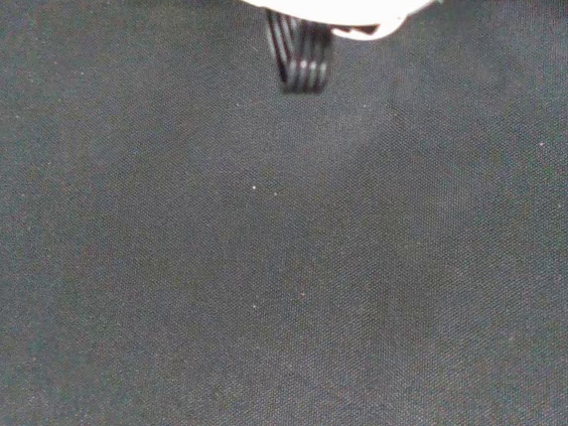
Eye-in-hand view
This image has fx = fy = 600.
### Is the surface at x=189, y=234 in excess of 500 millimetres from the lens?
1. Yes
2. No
2

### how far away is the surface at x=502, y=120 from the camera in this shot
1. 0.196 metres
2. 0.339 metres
1

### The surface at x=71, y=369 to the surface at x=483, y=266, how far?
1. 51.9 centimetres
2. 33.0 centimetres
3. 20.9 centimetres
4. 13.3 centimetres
4

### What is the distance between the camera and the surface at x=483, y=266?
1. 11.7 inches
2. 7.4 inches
2

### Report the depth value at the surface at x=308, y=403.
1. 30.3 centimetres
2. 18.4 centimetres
2

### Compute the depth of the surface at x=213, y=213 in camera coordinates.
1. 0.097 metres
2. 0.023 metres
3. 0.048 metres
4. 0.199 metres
4

